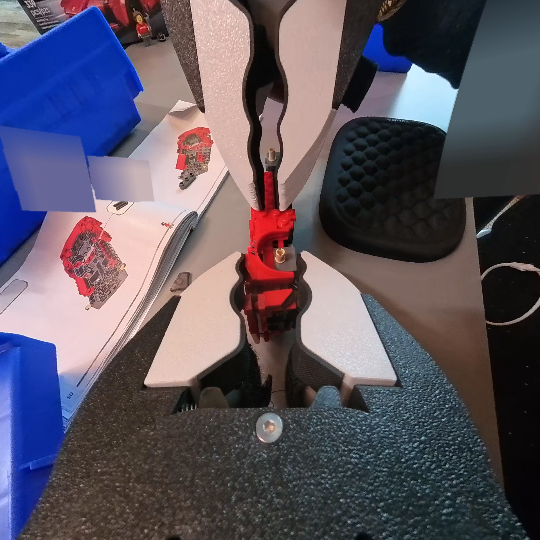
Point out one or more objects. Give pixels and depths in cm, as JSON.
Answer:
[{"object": "bench", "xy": [365, 277], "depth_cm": 19.0}]

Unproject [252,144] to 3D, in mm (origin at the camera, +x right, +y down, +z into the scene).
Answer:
(-9, -64, 116)

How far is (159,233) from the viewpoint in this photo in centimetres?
19.3

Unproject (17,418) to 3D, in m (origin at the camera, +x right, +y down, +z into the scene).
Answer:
(-0.118, 0.070, 0.106)

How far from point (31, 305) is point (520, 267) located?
37.1 cm

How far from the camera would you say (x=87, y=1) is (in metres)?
0.368

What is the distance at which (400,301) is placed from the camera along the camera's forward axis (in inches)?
7.06

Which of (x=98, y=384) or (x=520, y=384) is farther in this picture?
(x=520, y=384)

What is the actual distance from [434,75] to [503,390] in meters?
0.422

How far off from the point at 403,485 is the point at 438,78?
0.485 metres

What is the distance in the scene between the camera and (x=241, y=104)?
0.352 ft

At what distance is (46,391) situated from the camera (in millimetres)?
125

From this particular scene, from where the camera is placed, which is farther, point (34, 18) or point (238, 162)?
point (34, 18)

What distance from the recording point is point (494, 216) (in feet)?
0.670

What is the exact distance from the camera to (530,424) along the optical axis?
5.09 inches

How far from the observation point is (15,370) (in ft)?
0.377

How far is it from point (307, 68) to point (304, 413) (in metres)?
0.128

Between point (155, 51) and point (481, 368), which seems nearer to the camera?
point (481, 368)
